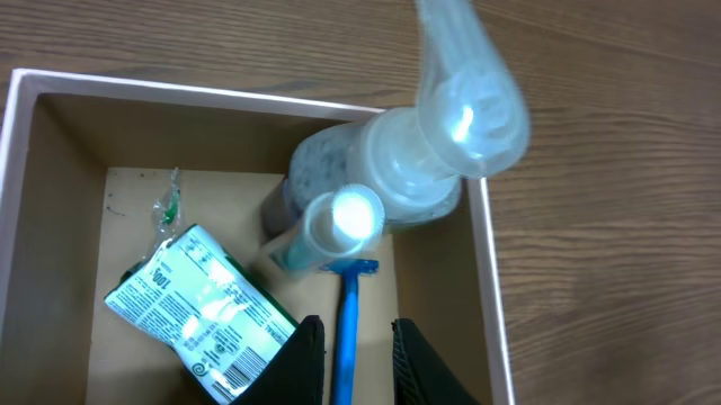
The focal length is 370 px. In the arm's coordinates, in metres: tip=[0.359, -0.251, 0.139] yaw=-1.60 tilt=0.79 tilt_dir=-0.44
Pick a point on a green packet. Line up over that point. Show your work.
Green packet: pixel (188, 298)
Going straight down, the gripper lands at: (281, 314)
Offset right in the image ≈ -0.047 m
Offset up in the image ≈ 0.008 m
Image right, in the arm's axes = (cos(yaw), sin(yaw)) = (cos(-1.60), sin(-1.60)) = (-0.029, -1.000)
Image up, in the arm's axes = (-sin(yaw), cos(yaw)) = (1.000, -0.029)
Move = offset right × image right + offset up × image up = -0.047 × (-0.029, -1.000) + 0.008 × (1.000, -0.029) = (0.009, 0.047) m
New position = tip + move = (0.359, -0.251) + (0.009, 0.047) = (0.368, -0.204) m
Length of the move = √(0.009² + 0.047²) = 0.048 m
Already lined up (within 0.02 m)? 0.048 ≥ 0.02, so no
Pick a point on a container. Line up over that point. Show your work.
Container: pixel (101, 133)
Going straight down, the gripper lands at: (281, 314)
Offset right in the image ≈ -0.090 m
Offset up in the image ≈ 0.079 m
Image right, in the arm's axes = (cos(yaw), sin(yaw)) = (cos(-1.60), sin(-1.60)) = (-0.029, -1.000)
Image up, in the arm's axes = (-sin(yaw), cos(yaw)) = (1.000, -0.029)
Move = offset right × image right + offset up × image up = -0.090 × (-0.029, -1.000) + 0.079 × (1.000, -0.029) = (0.082, 0.088) m
New position = tip + move = (0.359, -0.251) + (0.082, 0.088) = (0.441, -0.163) m
Length of the move = √(0.082² + 0.088²) = 0.120 m
Already lined up (within 0.02 m)? 0.120 ≥ 0.02, so no
